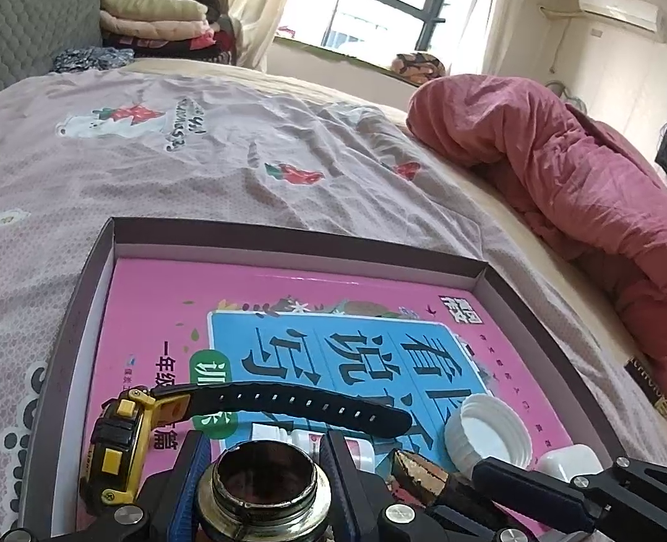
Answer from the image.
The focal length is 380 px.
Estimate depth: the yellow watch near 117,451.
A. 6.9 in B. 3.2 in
B. 3.2 in
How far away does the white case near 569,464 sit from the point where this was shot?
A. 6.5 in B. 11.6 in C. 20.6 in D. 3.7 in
A. 6.5 in
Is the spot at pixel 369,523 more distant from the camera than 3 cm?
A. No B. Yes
B. Yes
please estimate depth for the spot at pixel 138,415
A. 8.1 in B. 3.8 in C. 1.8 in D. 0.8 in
B. 3.8 in
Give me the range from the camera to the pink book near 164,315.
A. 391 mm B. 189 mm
B. 189 mm
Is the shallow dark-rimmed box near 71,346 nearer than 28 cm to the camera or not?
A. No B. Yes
B. Yes
